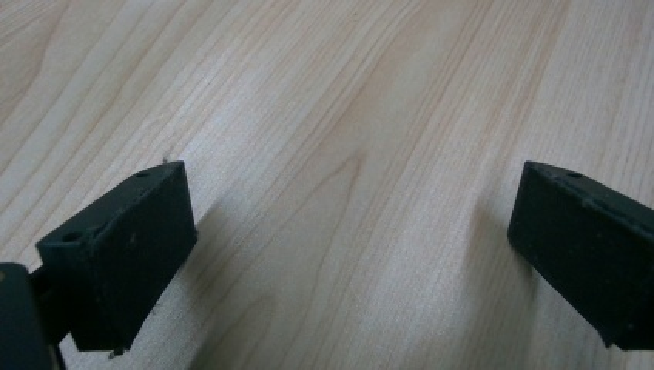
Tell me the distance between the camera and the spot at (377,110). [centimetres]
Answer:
11.2 cm
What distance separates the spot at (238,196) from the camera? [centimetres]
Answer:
10.0 cm
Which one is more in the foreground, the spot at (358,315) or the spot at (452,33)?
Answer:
the spot at (358,315)
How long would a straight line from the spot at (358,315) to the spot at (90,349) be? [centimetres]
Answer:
5.8 cm
